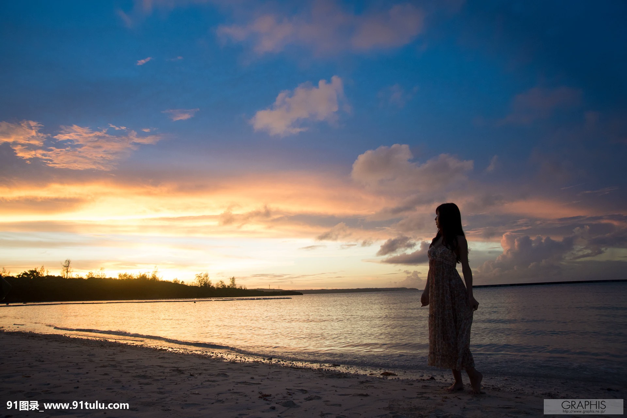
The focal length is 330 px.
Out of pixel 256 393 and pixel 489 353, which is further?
pixel 489 353

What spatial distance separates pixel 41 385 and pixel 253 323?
24016 mm

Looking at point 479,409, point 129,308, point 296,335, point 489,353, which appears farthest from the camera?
point 129,308

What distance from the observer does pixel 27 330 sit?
65.6 ft

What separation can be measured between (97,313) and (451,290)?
51.8 meters

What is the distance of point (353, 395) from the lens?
567 cm

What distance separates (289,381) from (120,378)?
327cm

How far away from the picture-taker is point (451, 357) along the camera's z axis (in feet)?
16.7

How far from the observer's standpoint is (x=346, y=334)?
18.8m

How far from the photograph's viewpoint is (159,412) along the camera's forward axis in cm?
442

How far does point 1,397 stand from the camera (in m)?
4.88

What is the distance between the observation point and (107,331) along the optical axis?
21188 millimetres

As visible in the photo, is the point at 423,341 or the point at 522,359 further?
the point at 423,341

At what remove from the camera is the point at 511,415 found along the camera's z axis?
450 cm

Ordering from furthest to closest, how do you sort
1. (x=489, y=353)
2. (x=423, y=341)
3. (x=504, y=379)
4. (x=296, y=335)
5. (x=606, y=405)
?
(x=296, y=335) → (x=423, y=341) → (x=489, y=353) → (x=504, y=379) → (x=606, y=405)

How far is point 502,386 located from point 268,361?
6.68 metres

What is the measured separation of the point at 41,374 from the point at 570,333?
21.7m

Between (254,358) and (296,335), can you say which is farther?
(296,335)

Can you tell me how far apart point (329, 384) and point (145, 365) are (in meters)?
4.76

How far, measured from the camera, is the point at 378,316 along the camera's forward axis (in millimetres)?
33531

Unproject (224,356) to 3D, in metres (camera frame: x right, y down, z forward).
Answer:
(-3.09, 5.15, 11.67)

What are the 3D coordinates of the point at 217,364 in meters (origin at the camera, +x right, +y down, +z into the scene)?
(-2.63, 4.28, 9.23)

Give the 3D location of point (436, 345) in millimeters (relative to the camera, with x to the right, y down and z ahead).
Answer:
(1916, 2129, 5203)
